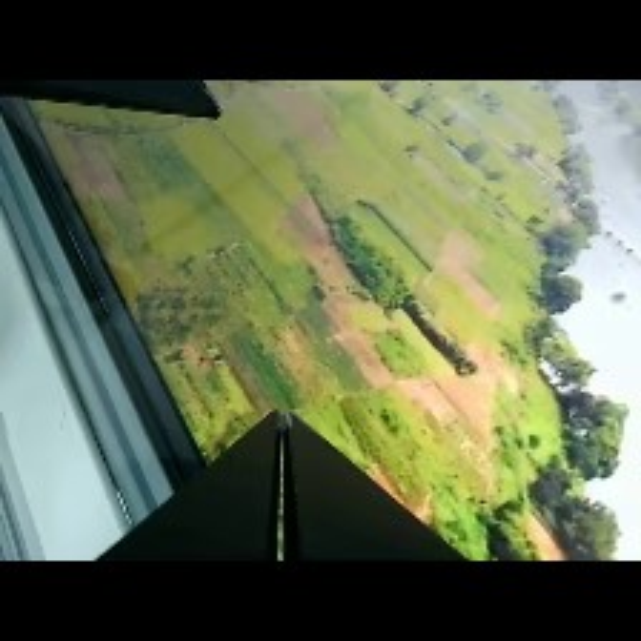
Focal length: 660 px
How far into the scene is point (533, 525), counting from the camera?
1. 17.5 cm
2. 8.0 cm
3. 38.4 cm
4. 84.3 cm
3. 38.4 cm
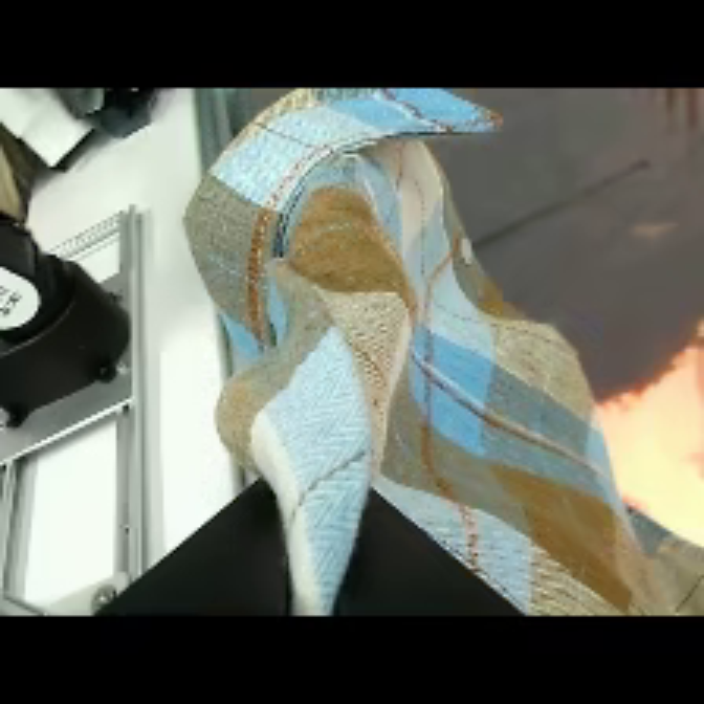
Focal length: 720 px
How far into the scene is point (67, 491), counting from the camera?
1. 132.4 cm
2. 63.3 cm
2. 63.3 cm
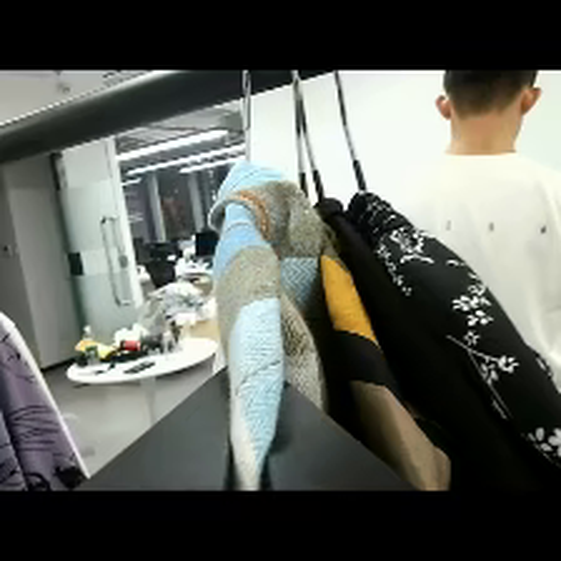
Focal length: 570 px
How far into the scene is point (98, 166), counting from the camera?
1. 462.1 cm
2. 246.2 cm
1. 462.1 cm
